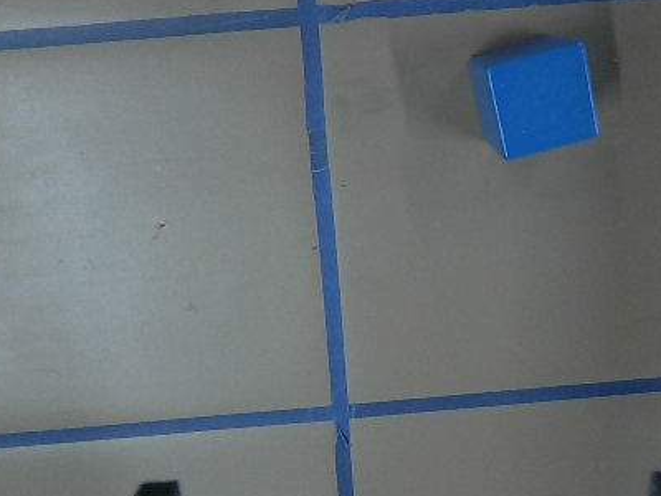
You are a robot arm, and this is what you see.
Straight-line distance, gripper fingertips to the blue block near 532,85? roughly 0.259 meters
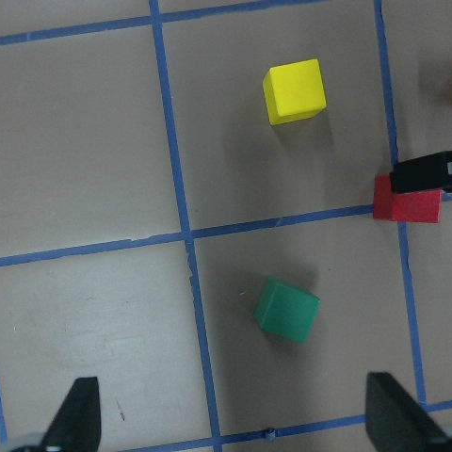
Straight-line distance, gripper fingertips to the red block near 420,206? roughly 0.363 meters
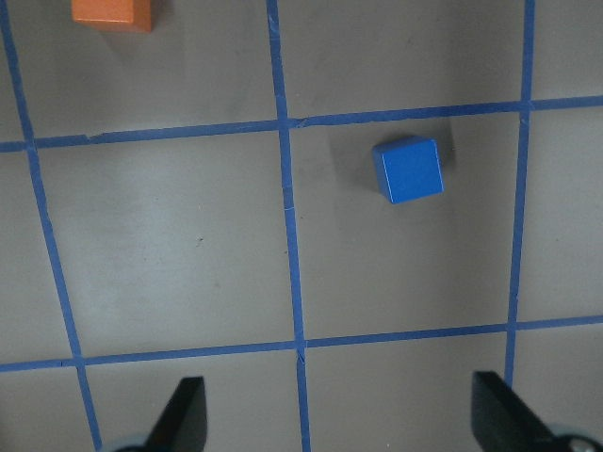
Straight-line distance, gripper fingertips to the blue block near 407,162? roughly 0.268 meters
